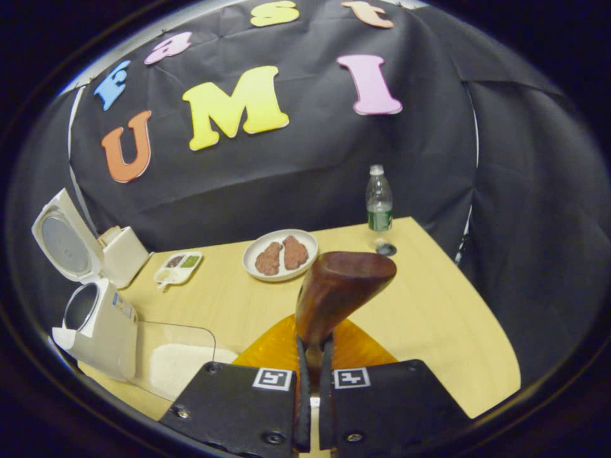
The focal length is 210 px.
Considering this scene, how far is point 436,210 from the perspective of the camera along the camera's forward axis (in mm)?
707

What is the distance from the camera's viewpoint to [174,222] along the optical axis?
710 millimetres

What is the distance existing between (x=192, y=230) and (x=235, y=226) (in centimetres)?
19.4

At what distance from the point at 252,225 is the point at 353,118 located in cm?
55.2

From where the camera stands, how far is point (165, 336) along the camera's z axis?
0.32 m

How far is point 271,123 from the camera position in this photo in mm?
581

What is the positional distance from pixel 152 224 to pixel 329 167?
0.76 meters

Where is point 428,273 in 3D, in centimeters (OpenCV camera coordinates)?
(26.6, 10.8, 37.6)

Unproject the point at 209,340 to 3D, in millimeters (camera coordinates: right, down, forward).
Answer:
(-194, 249, 315)

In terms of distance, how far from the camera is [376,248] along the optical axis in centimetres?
49.1

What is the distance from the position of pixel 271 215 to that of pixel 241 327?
0.46m

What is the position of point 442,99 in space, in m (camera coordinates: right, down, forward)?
(0.519, -0.571, 0.487)

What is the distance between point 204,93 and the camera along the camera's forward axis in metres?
0.51

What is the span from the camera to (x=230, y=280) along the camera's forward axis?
0.49m

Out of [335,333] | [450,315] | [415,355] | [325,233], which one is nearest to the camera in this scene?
[335,333]

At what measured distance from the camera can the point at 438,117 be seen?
1.733 feet

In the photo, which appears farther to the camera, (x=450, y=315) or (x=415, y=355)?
(x=450, y=315)

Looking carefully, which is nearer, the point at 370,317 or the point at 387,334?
the point at 387,334

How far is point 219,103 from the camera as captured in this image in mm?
539

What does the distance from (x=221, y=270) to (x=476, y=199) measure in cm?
102.0

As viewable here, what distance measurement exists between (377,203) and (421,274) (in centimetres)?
20.3

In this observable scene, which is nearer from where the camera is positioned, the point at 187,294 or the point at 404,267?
the point at 404,267

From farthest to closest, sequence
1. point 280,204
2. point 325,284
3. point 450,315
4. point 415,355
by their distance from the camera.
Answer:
point 280,204
point 450,315
point 415,355
point 325,284
